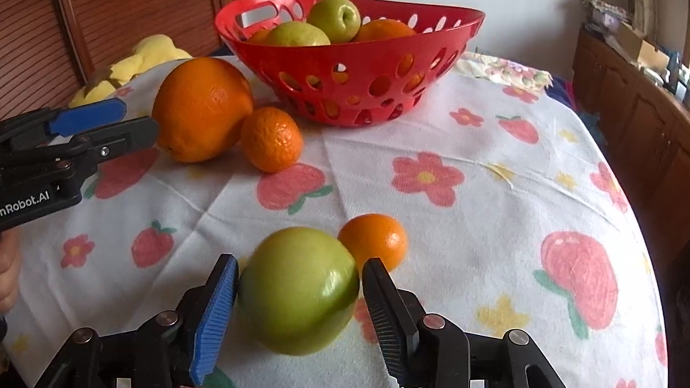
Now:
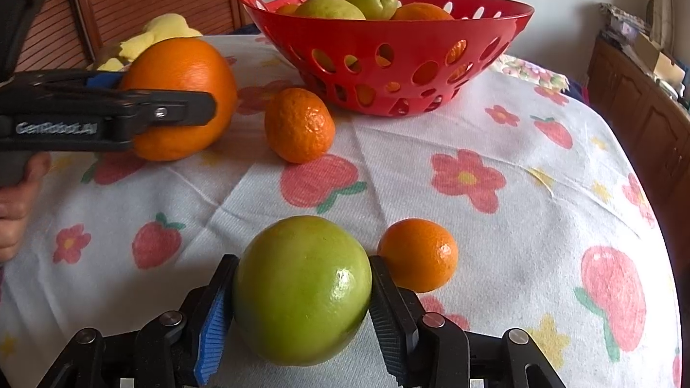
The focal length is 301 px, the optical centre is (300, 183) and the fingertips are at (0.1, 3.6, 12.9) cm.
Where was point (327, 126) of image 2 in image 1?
[294, 139]
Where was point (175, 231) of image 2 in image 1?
[168, 234]
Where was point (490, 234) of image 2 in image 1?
[446, 225]
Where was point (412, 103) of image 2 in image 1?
[374, 113]
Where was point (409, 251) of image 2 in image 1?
[360, 240]
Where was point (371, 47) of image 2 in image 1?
[329, 67]
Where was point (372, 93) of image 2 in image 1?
[336, 106]
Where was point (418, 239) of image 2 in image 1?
[370, 230]
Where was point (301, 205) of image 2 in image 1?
[275, 208]
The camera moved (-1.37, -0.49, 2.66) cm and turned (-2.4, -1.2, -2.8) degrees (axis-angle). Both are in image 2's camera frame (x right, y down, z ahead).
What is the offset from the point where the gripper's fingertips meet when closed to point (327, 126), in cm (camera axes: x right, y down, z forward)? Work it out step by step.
Same point in image 1: (294, 139)
Lens distortion: small
With the camera's turn undone = (294, 139) rotated by (2.4, 1.2, 2.8) degrees = (303, 126)
Shift in x = 303 − 327 = -24 px
Pixels from centre = 303 − 300 = 3 px
Depth = (focal length × move right − pixels from centre × move ahead) / shift = (301 × (-1.37) − 3 × 2.66) / (-24) = (-412.37 − 7.98) / (-24) = -420.35 / (-24) = 17.5 cm
Right of the camera = (x − centre x) × depth / focal length = (327 − 300) × 17.5 / 301 = 1.6 cm
Down from the camera = (y − centre y) × depth / focal length = (126 − 183) × 17.5 / 301 = -3.3 cm
From the fingertips = (right, down, depth) − fingertips = (1.6, -3.3, 17.5) − (0.1, 3.6, 12.9) = (1.5, -6.9, 4.6) cm
Would the fingertips close on that exact spot? no
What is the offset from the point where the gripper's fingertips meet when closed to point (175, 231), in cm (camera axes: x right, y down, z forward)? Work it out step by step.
Same point in image 1: (168, 234)
Lens distortion: too large to triangulate
Depth by eye ≈ 15.8 cm
Right of the camera ≈ -7.0 cm
Down from the camera ≈ 2.7 cm
From the fingertips = (right, down, depth) − fingertips = (-7.0, 2.7, 15.8) − (0.1, 3.6, 12.9) = (-7.1, -0.9, 2.9) cm
Would the fingertips close on that exact spot? no
